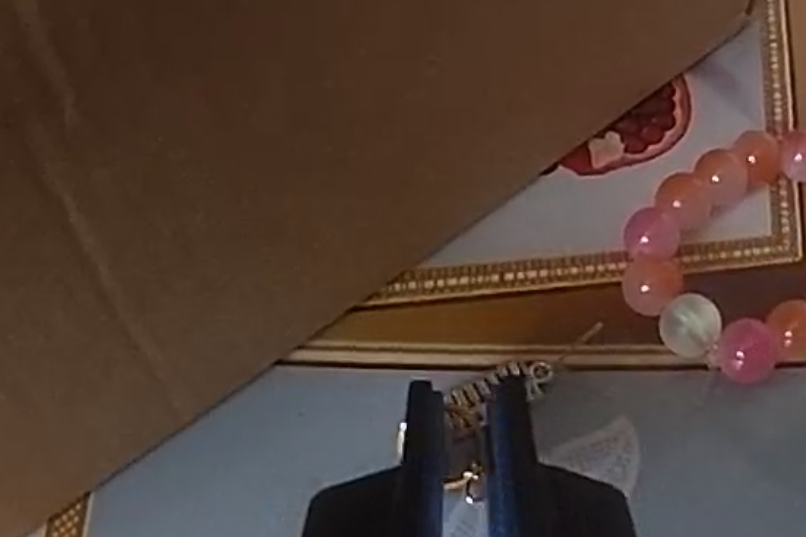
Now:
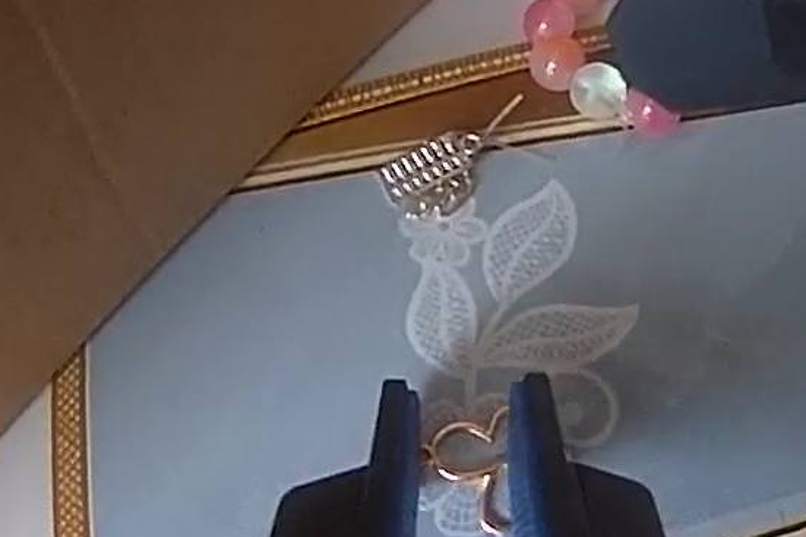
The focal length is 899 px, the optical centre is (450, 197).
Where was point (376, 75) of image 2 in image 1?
[455, 261]
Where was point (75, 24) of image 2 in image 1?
[110, 197]
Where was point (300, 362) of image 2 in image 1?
out of view
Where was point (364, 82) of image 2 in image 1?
[441, 267]
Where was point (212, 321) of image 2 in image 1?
[228, 501]
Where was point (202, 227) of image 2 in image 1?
[238, 395]
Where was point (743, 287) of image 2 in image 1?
out of view
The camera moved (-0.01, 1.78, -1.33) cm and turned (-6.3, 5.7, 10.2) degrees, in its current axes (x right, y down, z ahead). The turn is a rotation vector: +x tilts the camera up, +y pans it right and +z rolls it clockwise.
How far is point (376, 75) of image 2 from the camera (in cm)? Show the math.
Same point in image 1: (455, 261)
Lens distortion: small
Without the rotation = (455, 261) rotated by (6.3, -5.7, -10.2) degrees = (368, 169)
Parallax in y = 169 - 75 = 94 px
Pixels from centre = 169 - 197 = -28 px
Depth = (focal length × move down - pixels from centre × move ahead) / parallax = (899 × 1.78 - (-28) × (-1.33)) / 94 = (1600.22 - 37.24) / 94 = 1562.98 / 94 = 16.6 cm
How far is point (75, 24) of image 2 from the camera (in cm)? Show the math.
Same point in image 1: (110, 197)
Lens distortion: too large to triangulate
Depth ≈ 9.7 cm
